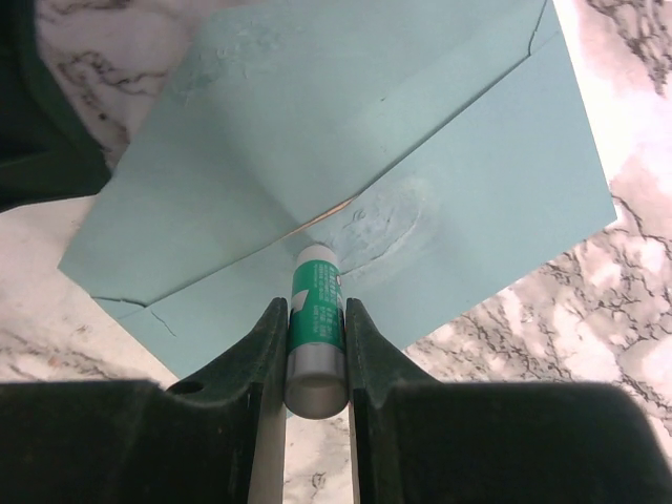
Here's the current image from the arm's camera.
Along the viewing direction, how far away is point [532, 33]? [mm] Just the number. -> 160
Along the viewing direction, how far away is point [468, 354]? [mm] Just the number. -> 220
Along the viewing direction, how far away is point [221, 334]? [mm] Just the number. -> 192
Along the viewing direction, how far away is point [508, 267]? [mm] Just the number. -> 202
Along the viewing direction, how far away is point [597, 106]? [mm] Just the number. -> 176
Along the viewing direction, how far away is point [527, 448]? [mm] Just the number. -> 29
